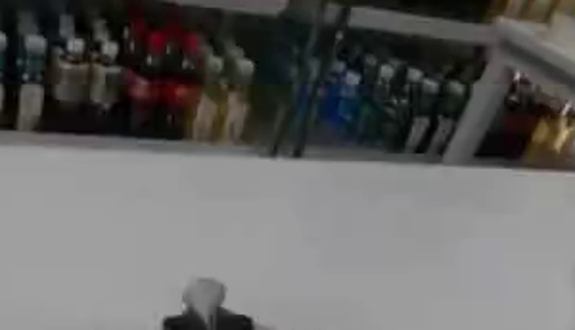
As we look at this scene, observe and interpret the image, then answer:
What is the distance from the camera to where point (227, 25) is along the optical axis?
55.86 inches

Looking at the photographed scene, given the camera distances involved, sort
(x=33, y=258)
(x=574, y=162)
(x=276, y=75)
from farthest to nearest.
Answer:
(x=574, y=162), (x=276, y=75), (x=33, y=258)

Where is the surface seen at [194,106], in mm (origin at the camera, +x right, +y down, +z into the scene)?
(-193, -120, 1285)

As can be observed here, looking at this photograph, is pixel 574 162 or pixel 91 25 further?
pixel 574 162

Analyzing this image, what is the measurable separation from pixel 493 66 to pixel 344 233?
1031 millimetres

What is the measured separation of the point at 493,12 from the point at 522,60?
28.5cm

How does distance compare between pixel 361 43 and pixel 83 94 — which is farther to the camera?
pixel 361 43

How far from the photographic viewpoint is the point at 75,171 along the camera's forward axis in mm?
387

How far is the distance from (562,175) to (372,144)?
90.7 centimetres

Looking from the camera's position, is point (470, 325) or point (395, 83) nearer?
point (470, 325)

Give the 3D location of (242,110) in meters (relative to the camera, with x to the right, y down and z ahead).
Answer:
(-0.099, -0.115, 1.340)

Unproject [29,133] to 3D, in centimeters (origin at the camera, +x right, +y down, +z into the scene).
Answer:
(-49.1, -6.1, 114.3)

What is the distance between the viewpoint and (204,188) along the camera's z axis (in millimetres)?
421

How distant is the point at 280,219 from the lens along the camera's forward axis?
418 mm

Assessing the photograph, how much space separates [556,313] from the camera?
1.400 feet

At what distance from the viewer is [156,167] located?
0.424m

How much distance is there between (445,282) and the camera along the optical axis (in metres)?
0.416

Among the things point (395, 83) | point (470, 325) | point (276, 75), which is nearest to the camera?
point (470, 325)

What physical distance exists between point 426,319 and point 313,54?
3.002ft

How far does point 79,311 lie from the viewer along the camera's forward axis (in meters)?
0.288

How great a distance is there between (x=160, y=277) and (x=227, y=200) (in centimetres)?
9.7

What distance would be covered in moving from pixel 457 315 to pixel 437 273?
0.038 metres

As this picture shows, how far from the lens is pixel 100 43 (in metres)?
1.167
